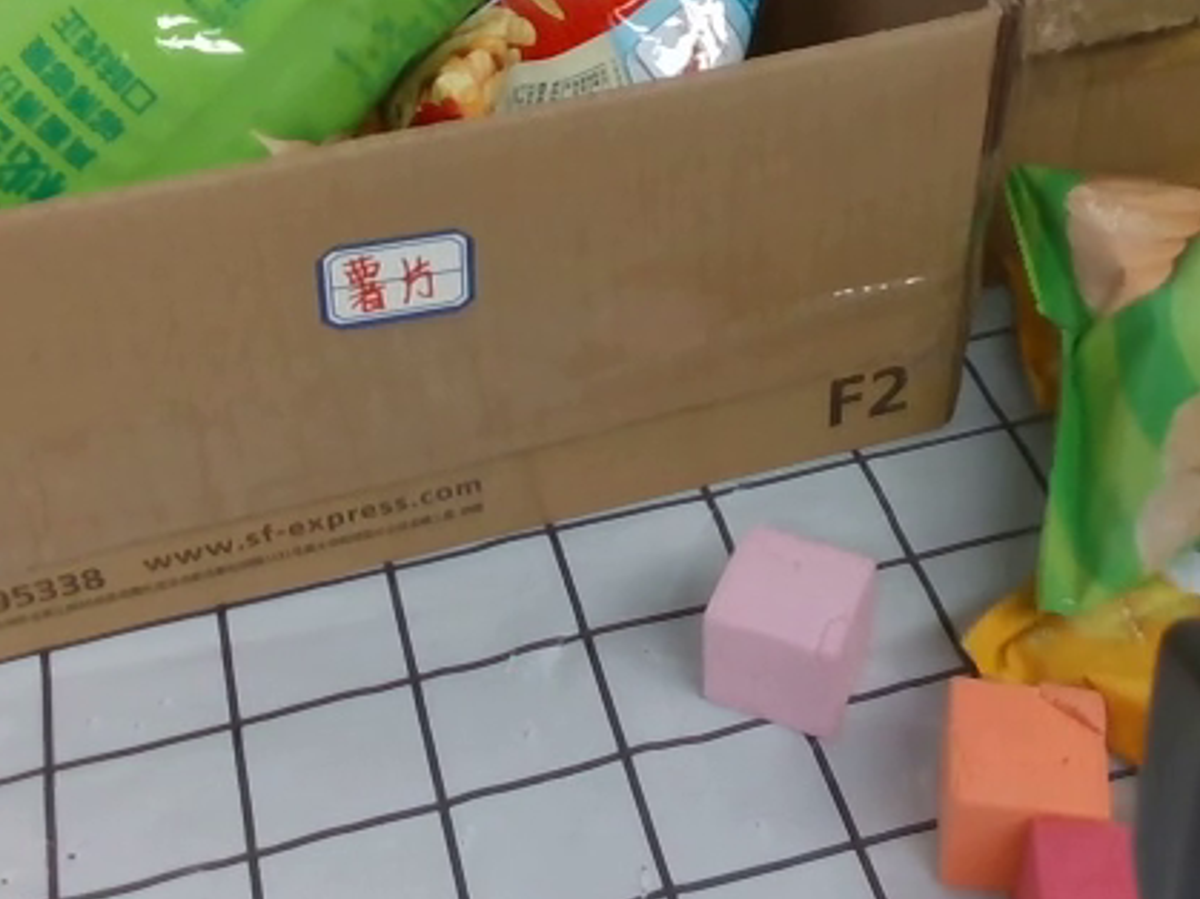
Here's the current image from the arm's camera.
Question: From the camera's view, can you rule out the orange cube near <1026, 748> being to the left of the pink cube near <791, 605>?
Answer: yes

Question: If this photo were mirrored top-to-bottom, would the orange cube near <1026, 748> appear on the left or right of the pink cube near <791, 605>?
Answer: right

